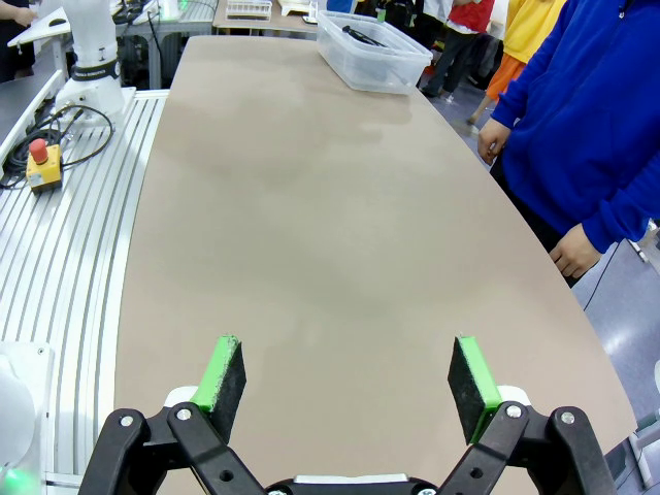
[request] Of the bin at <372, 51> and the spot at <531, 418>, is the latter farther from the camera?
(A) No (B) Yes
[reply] A
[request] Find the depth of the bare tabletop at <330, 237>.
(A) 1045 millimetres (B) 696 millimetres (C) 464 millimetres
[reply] C
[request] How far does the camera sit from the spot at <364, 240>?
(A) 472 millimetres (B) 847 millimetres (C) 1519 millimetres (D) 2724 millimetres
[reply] A
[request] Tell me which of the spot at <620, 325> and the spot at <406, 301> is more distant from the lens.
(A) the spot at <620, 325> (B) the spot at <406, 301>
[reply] A
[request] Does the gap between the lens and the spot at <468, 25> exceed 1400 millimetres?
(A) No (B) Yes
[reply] B
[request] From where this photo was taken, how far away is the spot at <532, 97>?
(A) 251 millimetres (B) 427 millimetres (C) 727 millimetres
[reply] C
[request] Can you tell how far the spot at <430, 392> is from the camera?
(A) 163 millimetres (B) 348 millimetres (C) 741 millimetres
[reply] B
